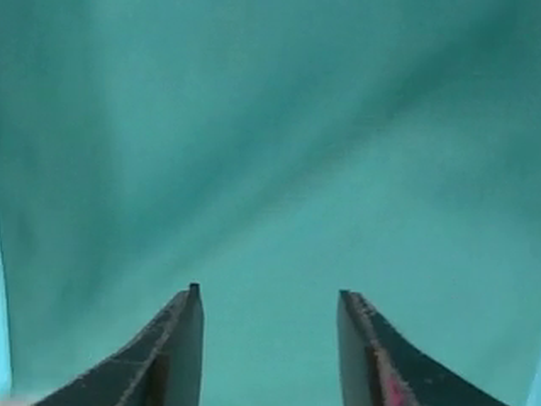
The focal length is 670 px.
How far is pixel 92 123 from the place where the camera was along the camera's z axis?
24.8 cm

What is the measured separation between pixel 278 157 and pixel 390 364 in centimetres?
13.9

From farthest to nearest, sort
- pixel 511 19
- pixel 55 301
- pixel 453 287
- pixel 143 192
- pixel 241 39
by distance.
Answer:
pixel 55 301 → pixel 143 192 → pixel 453 287 → pixel 241 39 → pixel 511 19

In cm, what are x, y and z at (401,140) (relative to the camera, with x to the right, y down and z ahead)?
(4.2, -2.0, 21.4)

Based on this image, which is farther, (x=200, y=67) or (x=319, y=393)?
(x=319, y=393)

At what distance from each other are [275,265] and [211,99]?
68 millimetres

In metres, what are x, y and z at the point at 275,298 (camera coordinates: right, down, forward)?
(0.002, 0.037, 0.261)

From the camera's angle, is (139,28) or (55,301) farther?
(55,301)

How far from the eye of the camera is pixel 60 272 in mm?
290

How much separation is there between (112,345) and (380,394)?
234 millimetres

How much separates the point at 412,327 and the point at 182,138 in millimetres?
110

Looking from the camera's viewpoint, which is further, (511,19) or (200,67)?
(200,67)

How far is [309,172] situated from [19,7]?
0.117m

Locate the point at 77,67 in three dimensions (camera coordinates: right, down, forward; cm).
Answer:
(-6.9, -4.8, 23.8)

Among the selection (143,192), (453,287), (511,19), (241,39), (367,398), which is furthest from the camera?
(143,192)

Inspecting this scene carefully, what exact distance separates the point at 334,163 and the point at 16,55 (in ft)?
0.404

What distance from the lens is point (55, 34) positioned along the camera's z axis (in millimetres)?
234

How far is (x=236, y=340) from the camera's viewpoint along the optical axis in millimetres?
278

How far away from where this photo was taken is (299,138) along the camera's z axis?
225 millimetres

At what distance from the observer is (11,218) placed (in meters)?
0.284

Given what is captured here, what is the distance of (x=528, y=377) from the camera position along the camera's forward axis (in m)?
0.243

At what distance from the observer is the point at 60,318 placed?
1.000 feet

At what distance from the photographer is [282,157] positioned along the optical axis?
23.0 cm
